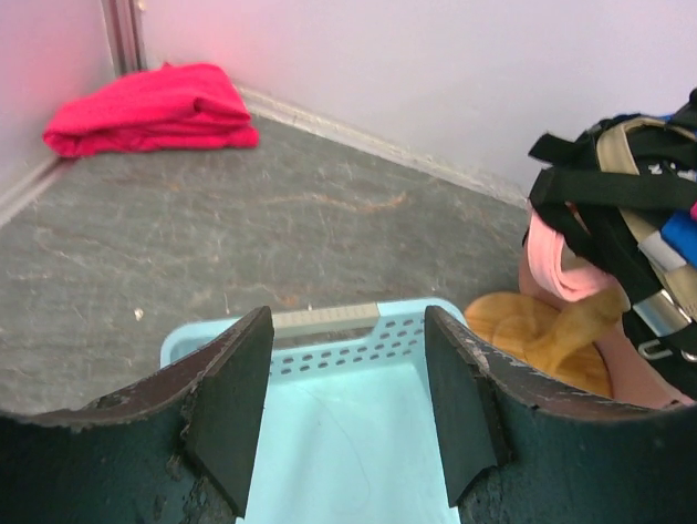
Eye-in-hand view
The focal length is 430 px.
Input: i need the depth for point (185, 55)
Output: 22.6 in or so.
Input: Compute the depth of point (547, 227) in camera coordinates.
Output: Depth: 10.1 in.
Input: What's the 3D distance point (476, 33) to point (510, 330)?
Output: roughly 12.3 in
Input: I'm checking: point (34, 371) further than 7 in from the camera? Return a boolean.
Output: true
Input: Estimate how far from the lens point (256, 328) is.
Output: Roughly 4.8 in from the viewpoint.
Input: What is the distance between the camera and point (251, 256)?
Output: About 16.6 in.
Input: Find the depth of point (510, 330).
Output: Looks like 15.7 in.
Input: Give me the range from the camera to point (476, 33).
Output: Maybe 17.9 in.
